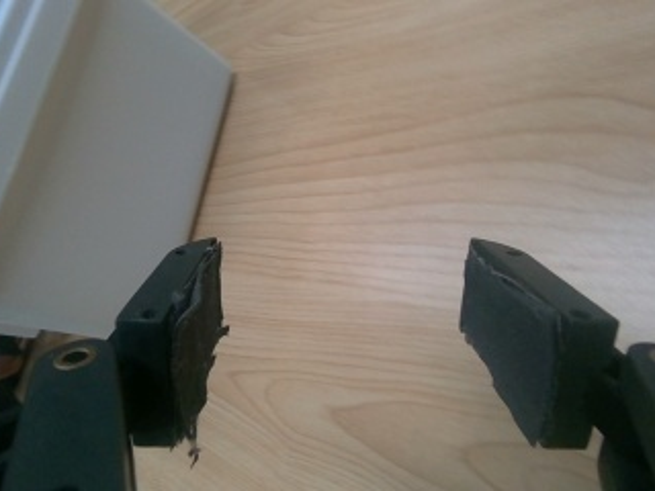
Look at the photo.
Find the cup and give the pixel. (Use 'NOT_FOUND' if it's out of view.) NOT_FOUND
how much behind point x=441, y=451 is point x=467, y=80 4.2 centimetres
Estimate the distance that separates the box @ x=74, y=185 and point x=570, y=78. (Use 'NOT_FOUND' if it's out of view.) 24.5 centimetres
